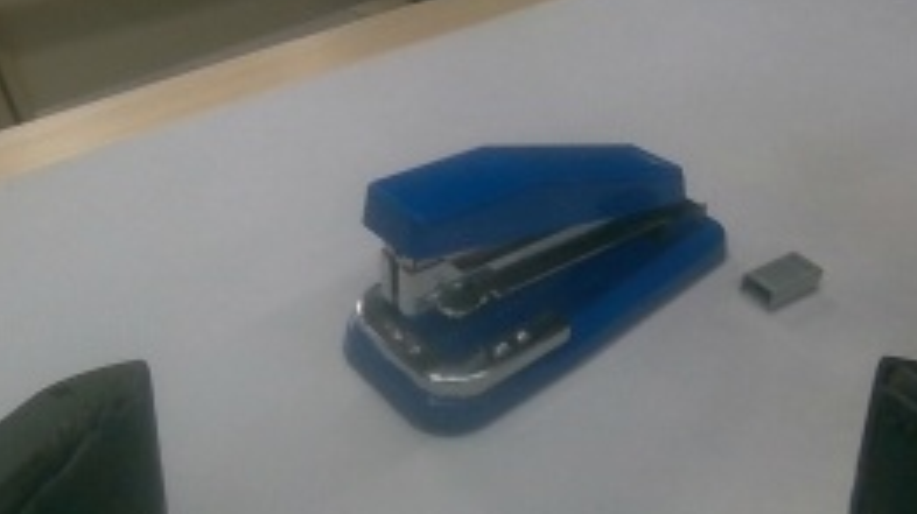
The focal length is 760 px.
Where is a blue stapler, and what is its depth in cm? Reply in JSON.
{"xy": [547, 239], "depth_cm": 22.6}
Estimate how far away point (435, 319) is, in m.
0.212
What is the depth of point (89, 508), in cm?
7.4
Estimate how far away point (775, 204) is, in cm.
29.1
